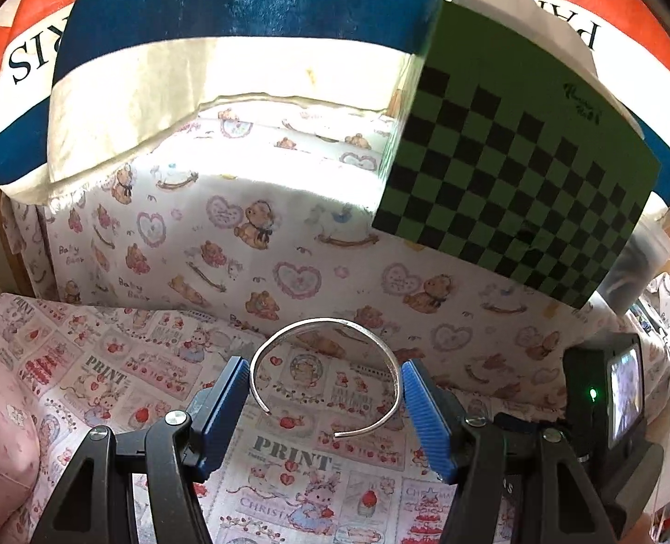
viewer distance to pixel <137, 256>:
9 in
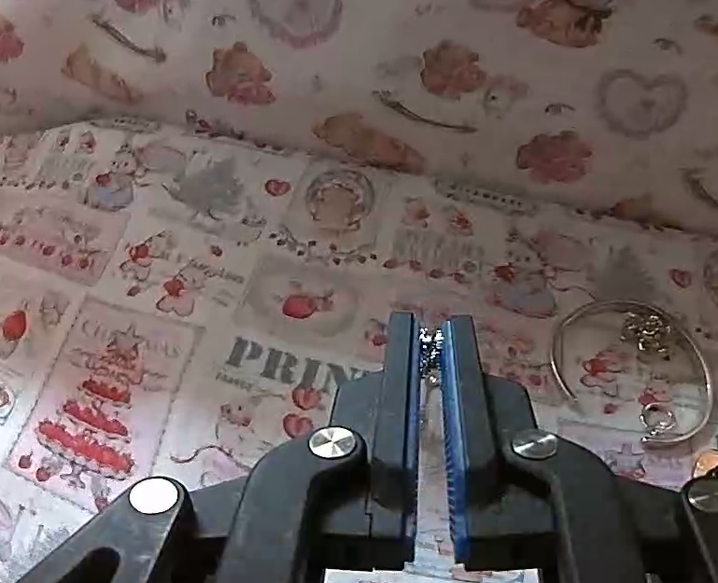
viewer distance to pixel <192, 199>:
9 in
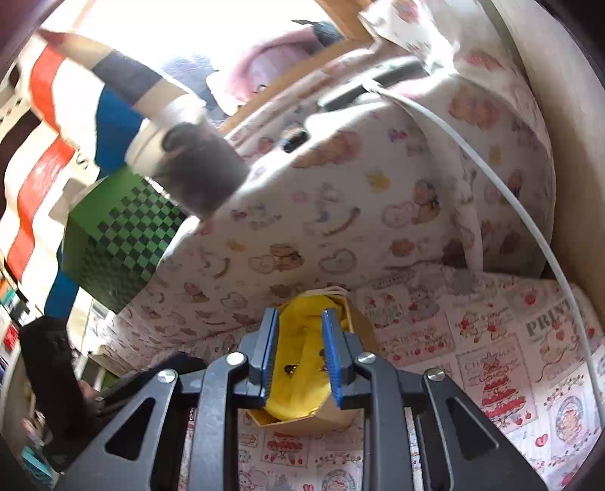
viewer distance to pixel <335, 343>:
3 in
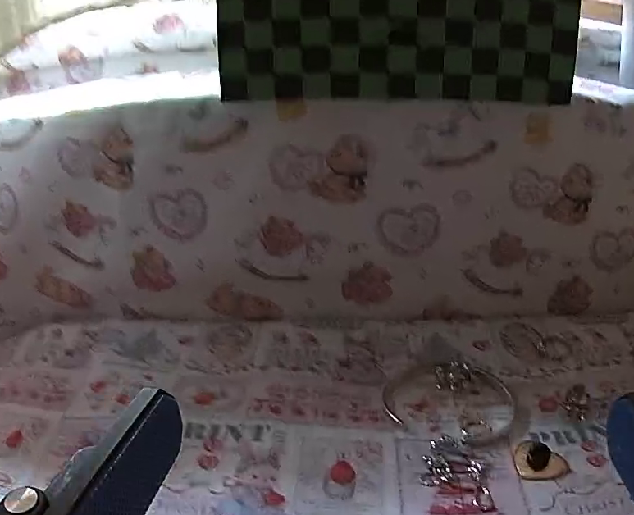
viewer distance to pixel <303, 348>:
11 in
